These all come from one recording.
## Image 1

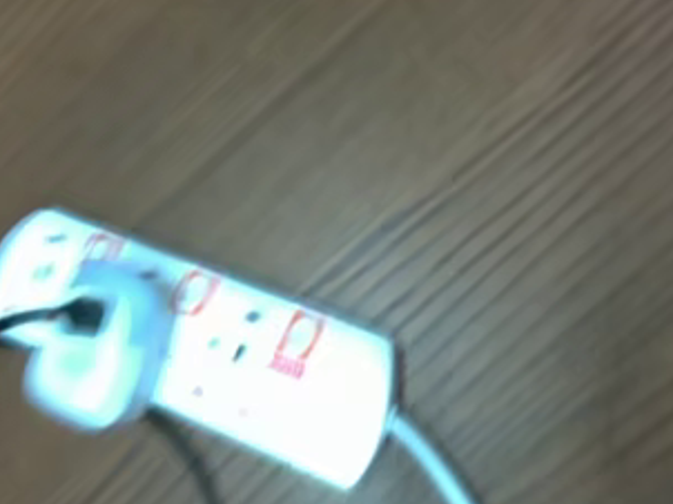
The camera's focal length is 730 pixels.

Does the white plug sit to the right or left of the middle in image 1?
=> left
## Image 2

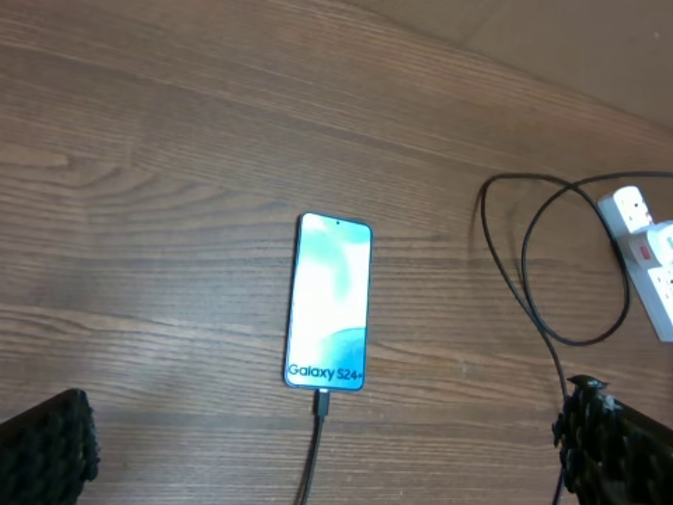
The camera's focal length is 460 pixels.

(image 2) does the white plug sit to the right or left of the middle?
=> right
